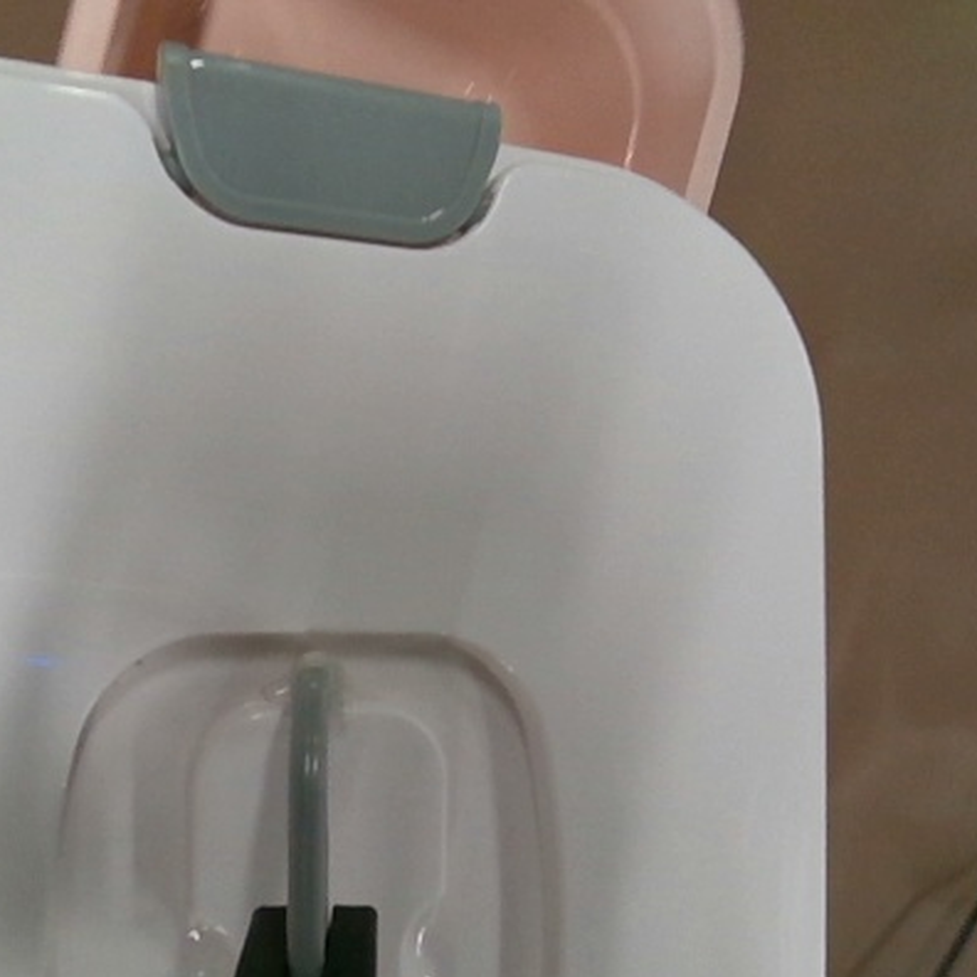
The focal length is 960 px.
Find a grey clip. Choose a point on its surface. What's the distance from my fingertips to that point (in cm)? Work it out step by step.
Where the fingertips would meet: pixel (310, 964), depth ≈ 16.4 cm
Grey clip: pixel (282, 149), depth ≈ 18.5 cm
Forward = object depth − fingertip depth = 18.5 − 16.4 = 2.1 cm
Right of the fingertips ≈ -0.7 cm
Down from the fingertips ≈ -15.0 cm
Straight-line distance = √(forward² + right² + down²) = √(2.1² + (-0.7)² + (-15.0)²) = 15.2 cm
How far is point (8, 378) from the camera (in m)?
0.181
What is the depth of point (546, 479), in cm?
21.2
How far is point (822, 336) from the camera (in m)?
0.567
